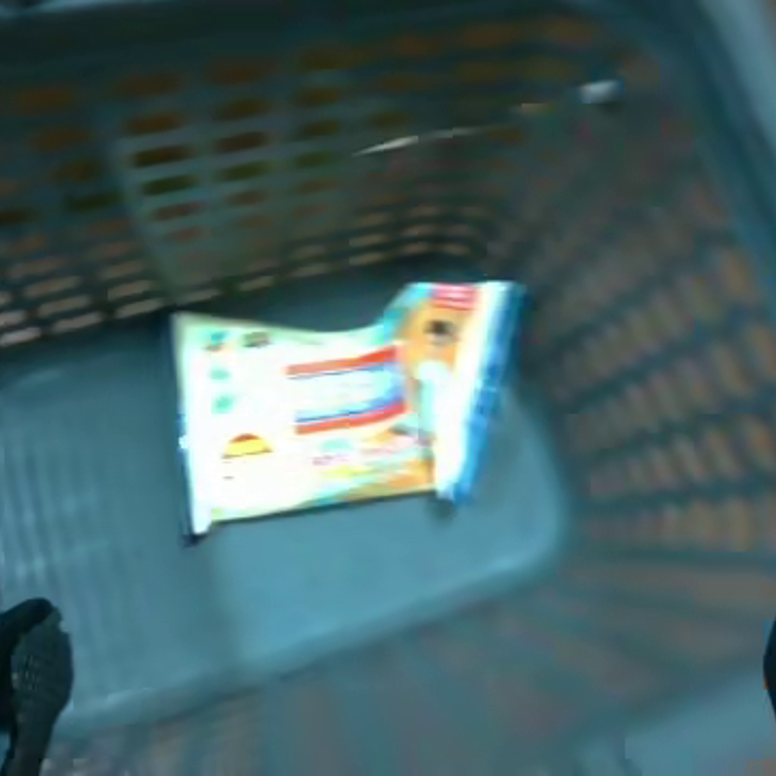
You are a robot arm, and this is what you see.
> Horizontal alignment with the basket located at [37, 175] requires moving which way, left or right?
left
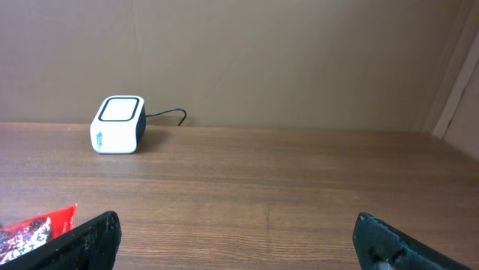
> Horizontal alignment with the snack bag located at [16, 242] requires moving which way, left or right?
left
